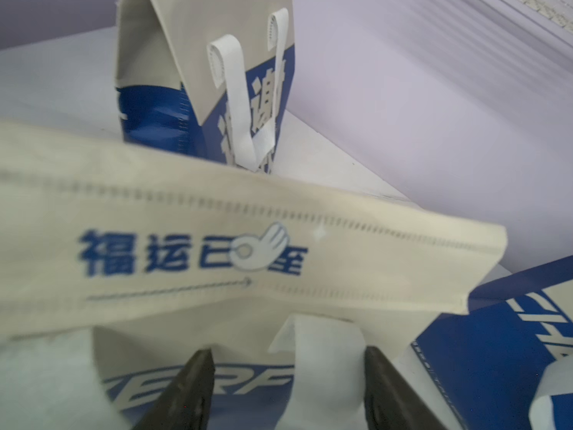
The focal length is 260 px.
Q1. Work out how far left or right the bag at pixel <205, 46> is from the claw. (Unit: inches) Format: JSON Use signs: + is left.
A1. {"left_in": 2.1}

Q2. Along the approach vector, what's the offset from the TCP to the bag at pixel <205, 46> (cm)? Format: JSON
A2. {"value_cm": 13.8}

